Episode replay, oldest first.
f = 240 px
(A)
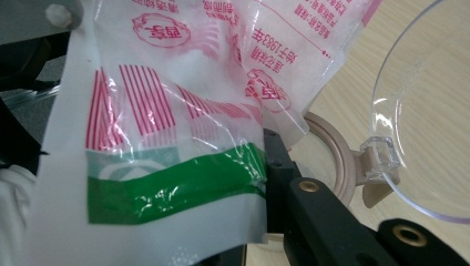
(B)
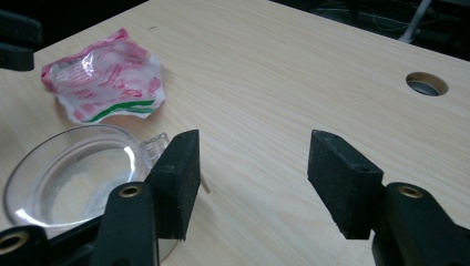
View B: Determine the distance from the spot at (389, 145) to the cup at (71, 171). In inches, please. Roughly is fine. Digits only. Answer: 12
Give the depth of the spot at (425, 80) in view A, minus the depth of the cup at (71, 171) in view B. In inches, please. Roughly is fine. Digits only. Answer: 4
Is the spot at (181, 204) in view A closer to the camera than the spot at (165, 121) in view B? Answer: yes
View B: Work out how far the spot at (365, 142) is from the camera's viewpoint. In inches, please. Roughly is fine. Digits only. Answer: 11
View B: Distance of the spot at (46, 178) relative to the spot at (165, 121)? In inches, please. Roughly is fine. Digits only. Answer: 6
